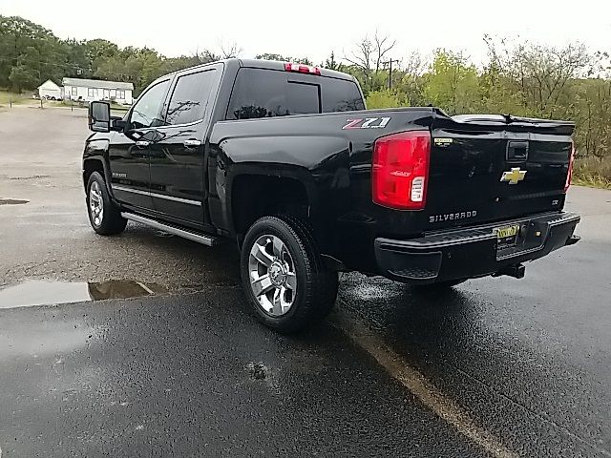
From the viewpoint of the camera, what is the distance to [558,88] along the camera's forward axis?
18.2 meters

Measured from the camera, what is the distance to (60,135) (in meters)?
30.4

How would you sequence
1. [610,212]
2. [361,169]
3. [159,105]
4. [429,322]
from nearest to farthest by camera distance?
[361,169]
[429,322]
[159,105]
[610,212]

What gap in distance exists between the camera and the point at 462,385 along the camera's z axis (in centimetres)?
336

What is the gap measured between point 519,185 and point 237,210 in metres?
2.10

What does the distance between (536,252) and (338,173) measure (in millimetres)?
1522

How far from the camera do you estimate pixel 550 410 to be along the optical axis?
307cm

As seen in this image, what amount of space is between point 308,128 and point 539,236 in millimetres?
1753

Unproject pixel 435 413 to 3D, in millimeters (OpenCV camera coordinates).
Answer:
(697, 988, 3010)

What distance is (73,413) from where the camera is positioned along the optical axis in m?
2.89

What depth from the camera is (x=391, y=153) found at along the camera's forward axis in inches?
125

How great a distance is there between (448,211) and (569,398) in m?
1.27

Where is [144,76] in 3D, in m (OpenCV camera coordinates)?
(-22.33, -21.14, 78.12)

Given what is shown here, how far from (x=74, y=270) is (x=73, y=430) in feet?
9.89

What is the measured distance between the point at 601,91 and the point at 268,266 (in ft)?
54.5

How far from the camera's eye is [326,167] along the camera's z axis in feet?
11.6

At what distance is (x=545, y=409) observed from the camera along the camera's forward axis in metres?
3.08

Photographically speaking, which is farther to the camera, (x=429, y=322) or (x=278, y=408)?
(x=429, y=322)

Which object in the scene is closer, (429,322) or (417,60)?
(429,322)

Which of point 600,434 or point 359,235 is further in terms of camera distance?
point 359,235

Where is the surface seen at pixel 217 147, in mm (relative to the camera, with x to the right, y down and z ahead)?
(-708, -654, 4512)

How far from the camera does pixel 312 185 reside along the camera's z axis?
362cm

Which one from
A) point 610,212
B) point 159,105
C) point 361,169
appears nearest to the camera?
point 361,169
